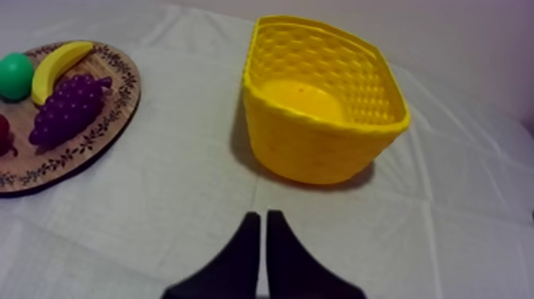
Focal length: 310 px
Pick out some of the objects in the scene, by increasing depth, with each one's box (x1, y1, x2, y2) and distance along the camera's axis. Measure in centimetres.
- round wooden tray: [0, 41, 141, 197], 25.4 cm
- purple grape bunch: [29, 74, 112, 147], 28.9 cm
- yellow banana: [32, 41, 93, 106], 35.1 cm
- yellow plastic basket: [242, 16, 410, 184], 45.2 cm

